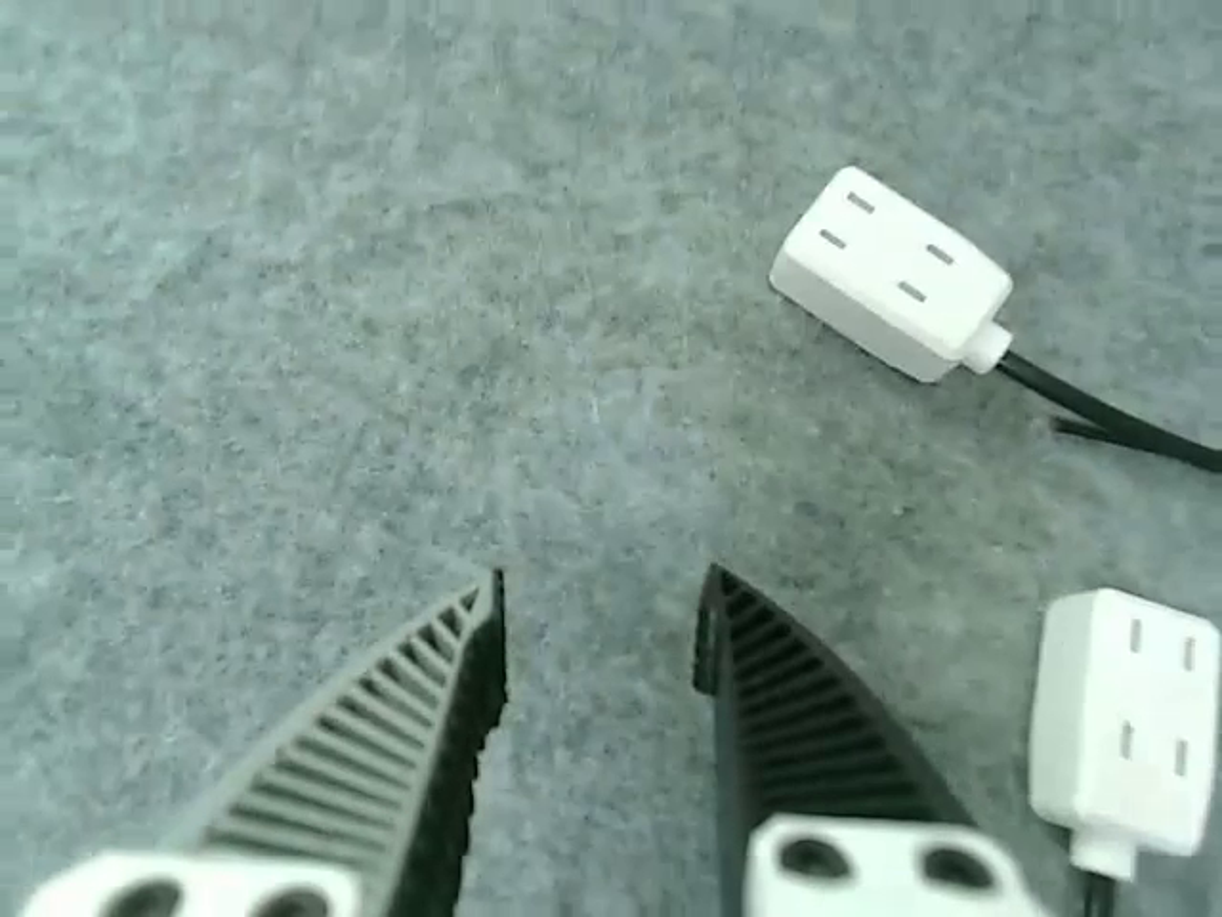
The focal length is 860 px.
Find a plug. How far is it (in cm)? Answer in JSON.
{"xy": [867, 262], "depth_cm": 19.7}
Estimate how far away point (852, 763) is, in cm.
8.9
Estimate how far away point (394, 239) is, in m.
0.21
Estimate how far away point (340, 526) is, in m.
0.19
